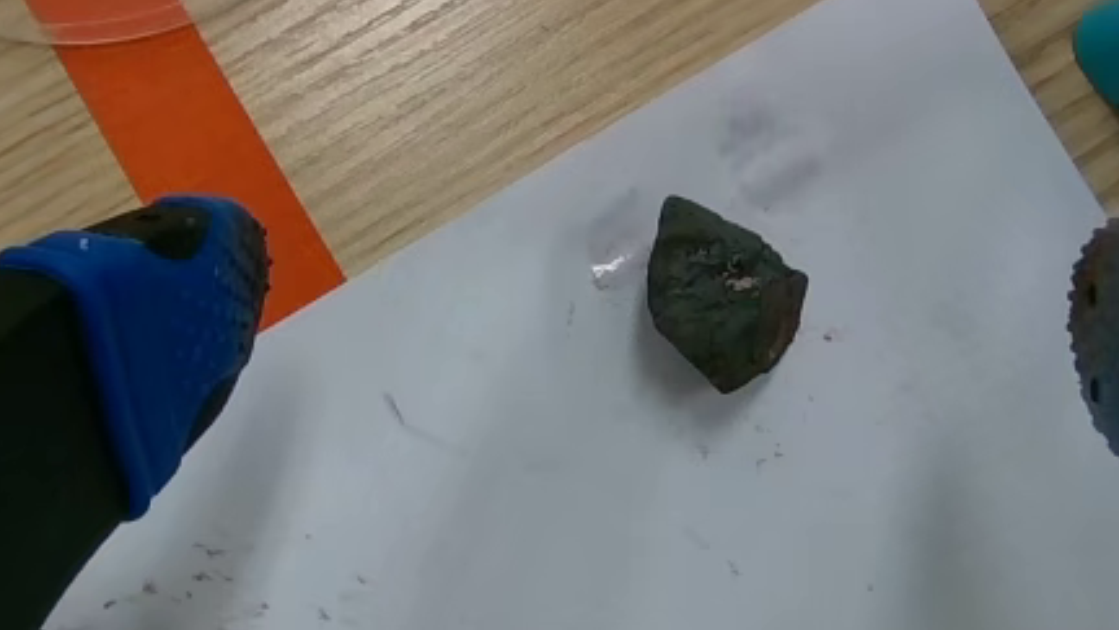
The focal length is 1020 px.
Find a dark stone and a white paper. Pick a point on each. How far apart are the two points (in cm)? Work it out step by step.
Dark stone: at (726, 296), depth ~ 14.3 cm
White paper: at (477, 579), depth ~ 14.7 cm
Offset in the image plane ~ 5.4 cm
Depth offset = 14.7 - 14.3 = 0.4 cm
Distance = sqrt(offset in the image plane**2 + depth offset**2) = sqrt(5.4**2 + 0.4**2) = 5.4 cm
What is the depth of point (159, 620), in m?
0.14
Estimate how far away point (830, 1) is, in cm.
17.0
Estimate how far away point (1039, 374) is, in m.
0.17
